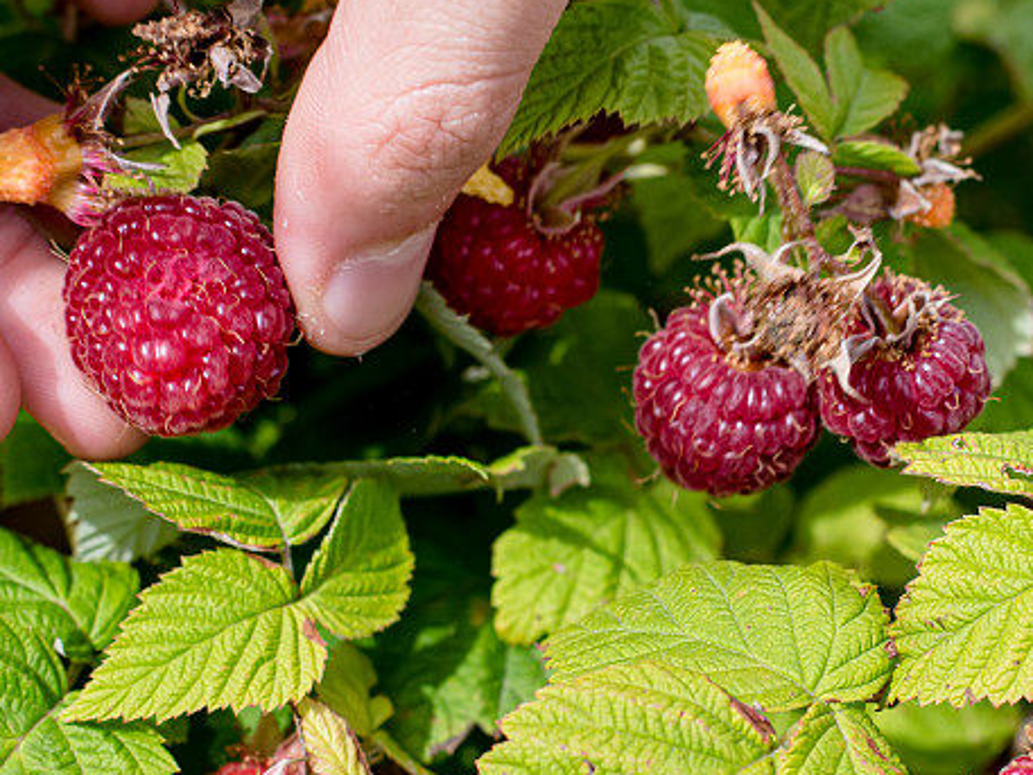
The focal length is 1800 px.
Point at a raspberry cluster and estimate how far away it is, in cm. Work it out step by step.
Position in the image: (783, 398)
Opposite edges: (638, 412), (982, 353)
Size in pixels = √((982 − 638)² + (412 − 353)²) = 349 px
Real size ≈ 3.2 cm
Depth = focal length × real size / size in pixels = 1800 × 3.2 / 349 = 16.5 cm
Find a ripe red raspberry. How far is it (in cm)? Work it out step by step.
Position in the image: (179, 312)
Opposite edges: (134, 197), (222, 425)
Size in pixels = √((222 − 134)² + (425 − 197)²) = 244 px
Real size ≈ 2.2 cm
Depth = focal length × real size / size in pixels = 1800 × 2.2 / 244 = 16.2 cm
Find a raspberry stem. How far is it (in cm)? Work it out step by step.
Position in the image: (482, 358)
Opposite edges: (423, 285), (541, 443)
Size in pixels = √((541 − 423)² + (443 − 285)²) = 197 px
Real size ≈ 2.0 cm
Depth = focal length × real size / size in pixels = 1800 × 2.0 / 197 = 18.3 cm
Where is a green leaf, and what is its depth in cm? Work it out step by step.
Position in the image: (744, 631)
Opposite edges: (554, 636), (884, 636)
Size in pixels = 884 − 554 = 330 px
Real size ≈ 3.1 cm
Depth = focal length × real size / size in pixels = 1800 × 3.1 / 330 = 16.9 cm
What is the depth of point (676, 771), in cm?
16.0
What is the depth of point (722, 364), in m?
0.17
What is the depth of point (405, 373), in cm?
20.7
